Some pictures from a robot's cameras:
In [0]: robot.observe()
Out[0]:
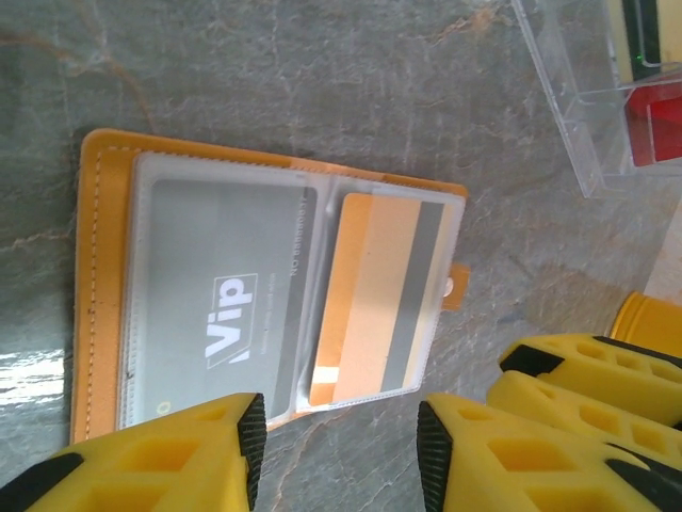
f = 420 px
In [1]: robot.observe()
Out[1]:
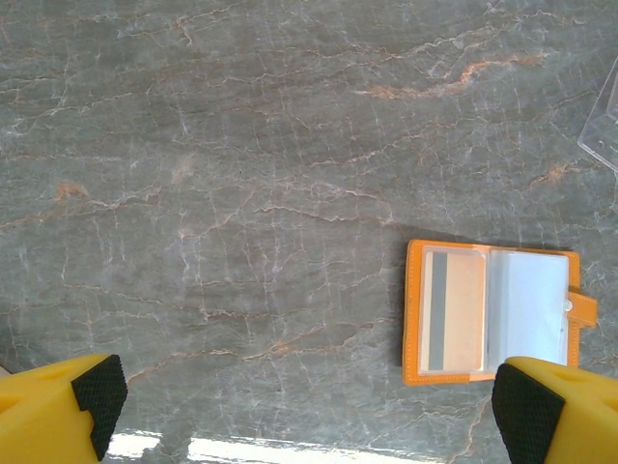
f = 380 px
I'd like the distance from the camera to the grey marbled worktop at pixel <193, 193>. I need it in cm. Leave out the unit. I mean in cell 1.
26.8

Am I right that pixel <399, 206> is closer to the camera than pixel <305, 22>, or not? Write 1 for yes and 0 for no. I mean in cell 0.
0

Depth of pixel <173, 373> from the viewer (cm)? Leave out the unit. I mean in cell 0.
12.1

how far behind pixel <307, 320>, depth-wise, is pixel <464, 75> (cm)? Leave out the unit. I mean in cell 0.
3.3

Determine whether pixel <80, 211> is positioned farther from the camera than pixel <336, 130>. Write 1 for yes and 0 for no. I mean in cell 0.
0

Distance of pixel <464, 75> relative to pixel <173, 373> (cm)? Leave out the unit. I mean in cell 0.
16.7

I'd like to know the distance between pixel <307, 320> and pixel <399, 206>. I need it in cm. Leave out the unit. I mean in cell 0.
5.5

